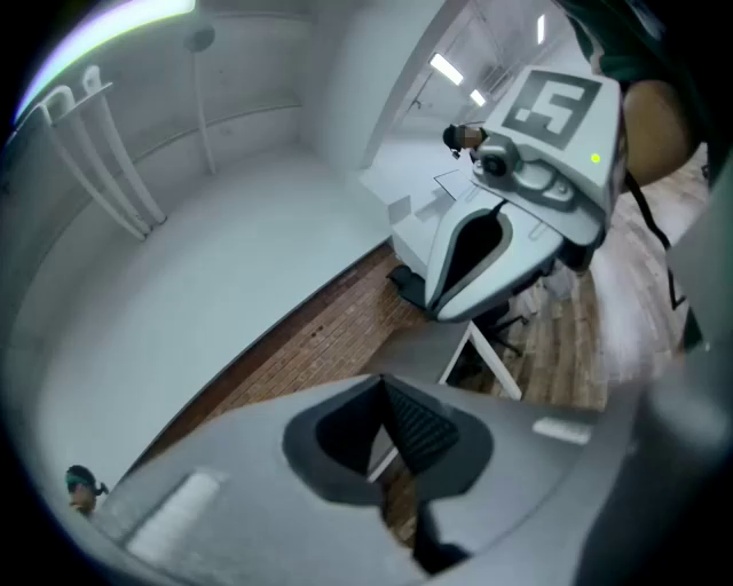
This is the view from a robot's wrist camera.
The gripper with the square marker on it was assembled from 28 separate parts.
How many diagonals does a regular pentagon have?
A regular pentagon has five diagonals.
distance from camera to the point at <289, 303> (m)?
1.1 meters.
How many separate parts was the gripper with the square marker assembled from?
It was assembled from 28 separate parts.
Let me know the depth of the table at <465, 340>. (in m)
0.7 meters.
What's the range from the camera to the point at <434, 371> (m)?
0.6 meters.
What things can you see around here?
I can see two grippers, one with a black-and-white square marker, along with people, white walls, pipes, ceiling lights, a brick-patterned surface and a wood-look floor.
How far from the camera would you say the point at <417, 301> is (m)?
1.3 meters.
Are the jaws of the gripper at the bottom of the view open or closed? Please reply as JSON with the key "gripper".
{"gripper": "closed"}
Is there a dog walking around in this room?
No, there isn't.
